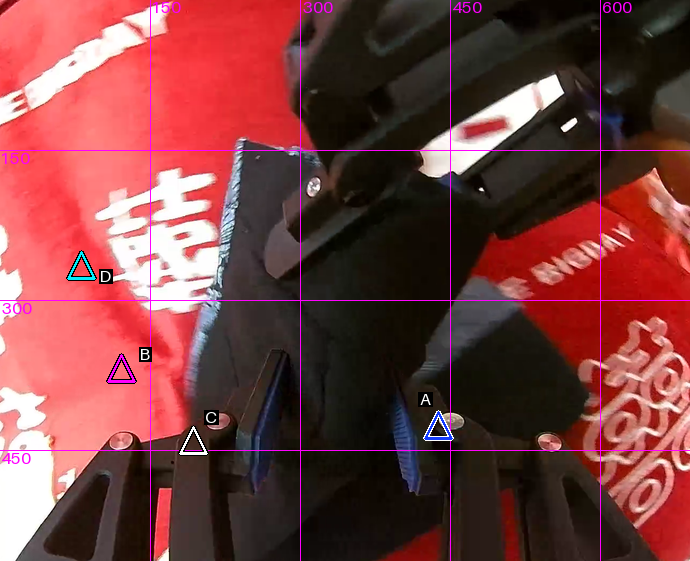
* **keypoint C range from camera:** 7 cm.
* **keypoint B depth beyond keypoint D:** 6 cm.
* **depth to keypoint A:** 8 cm.
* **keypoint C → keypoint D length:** 36 cm.
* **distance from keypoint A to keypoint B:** 44 cm.
